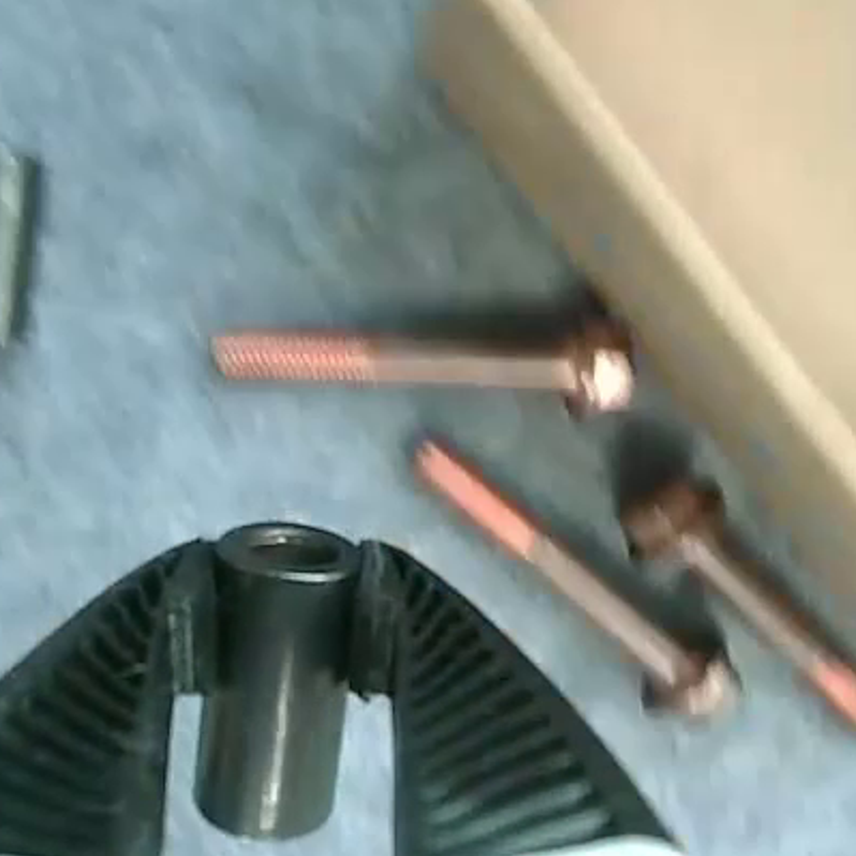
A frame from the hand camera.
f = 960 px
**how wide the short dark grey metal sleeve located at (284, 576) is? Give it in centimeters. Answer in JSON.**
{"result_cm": 1.6}

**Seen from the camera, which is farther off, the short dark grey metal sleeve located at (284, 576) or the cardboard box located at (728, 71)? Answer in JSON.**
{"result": "cardboard box"}

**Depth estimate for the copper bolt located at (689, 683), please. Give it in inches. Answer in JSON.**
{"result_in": 6.9}

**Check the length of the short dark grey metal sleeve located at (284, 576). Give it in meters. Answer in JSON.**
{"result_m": 0.039}

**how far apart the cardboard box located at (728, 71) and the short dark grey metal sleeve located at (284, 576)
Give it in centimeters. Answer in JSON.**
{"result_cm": 12.6}

